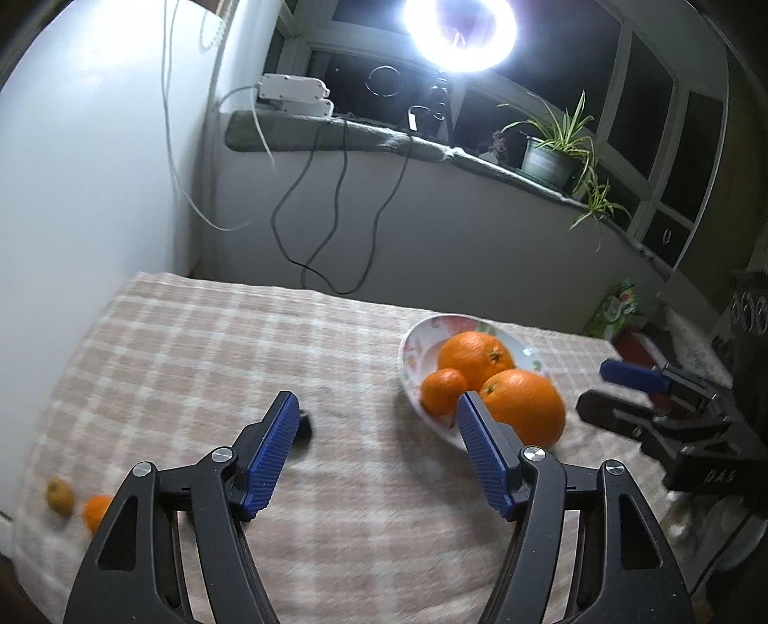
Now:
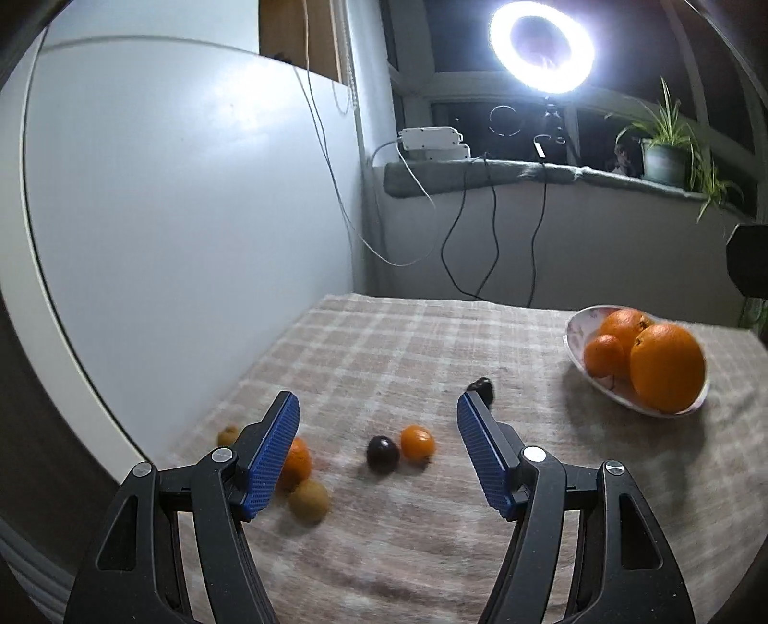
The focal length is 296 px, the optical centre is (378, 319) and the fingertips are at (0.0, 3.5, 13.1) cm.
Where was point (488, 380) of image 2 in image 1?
[306, 405]
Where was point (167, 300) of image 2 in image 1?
out of view
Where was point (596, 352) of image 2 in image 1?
[437, 393]
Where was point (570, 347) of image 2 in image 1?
[404, 366]
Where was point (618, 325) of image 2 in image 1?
[465, 354]
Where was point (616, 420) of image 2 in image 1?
[456, 454]
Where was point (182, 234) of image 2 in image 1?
out of view
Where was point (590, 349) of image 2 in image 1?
[429, 387]
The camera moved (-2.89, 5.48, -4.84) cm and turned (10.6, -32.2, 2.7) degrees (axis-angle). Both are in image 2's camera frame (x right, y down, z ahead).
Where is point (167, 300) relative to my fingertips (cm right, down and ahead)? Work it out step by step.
Match in image 1: out of view, so can't triangulate
Depth by eye ≈ 22.6 cm
Right of the camera ≈ -19.8 cm
Down from the camera ≈ -1.8 cm
Offset = (right, down, depth) − fingertips = (-19.8, -1.8, 22.6) − (0.0, 3.5, 13.1) = (-19.8, -5.3, 9.5) cm
Between the fingers? no
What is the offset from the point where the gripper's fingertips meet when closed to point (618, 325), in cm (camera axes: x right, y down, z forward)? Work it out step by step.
Match in image 1: (465, 354)
Lens distortion: too large to triangulate
Depth by eye ≈ 20.3 cm
Right of the camera ≈ 21.6 cm
Down from the camera ≈ 0.5 cm
Offset = (right, down, depth) − fingertips = (21.6, 0.5, 20.3) − (0.0, 3.5, 13.1) = (21.6, -3.0, 7.2) cm
Between the fingers? no
